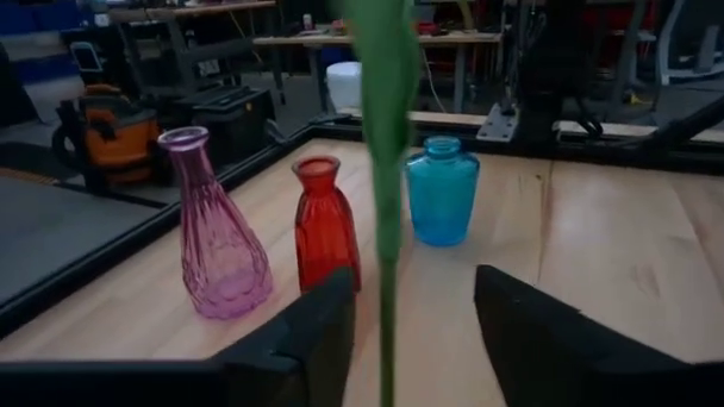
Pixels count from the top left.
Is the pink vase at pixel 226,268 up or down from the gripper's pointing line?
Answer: Down.
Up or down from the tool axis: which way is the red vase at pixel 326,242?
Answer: Down.
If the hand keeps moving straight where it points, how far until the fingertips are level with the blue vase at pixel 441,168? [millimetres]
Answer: 246 mm.
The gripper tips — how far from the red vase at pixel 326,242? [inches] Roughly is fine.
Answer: 8 in.
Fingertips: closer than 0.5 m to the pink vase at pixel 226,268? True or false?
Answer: True.
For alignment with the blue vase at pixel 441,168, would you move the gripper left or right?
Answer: Right.
